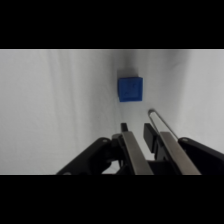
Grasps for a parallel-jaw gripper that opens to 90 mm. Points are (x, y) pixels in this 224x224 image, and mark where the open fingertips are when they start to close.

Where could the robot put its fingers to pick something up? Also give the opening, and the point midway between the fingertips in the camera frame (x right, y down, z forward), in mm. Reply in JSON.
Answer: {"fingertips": [[114, 89], [144, 88]], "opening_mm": 80, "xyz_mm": [45, -65, 320]}

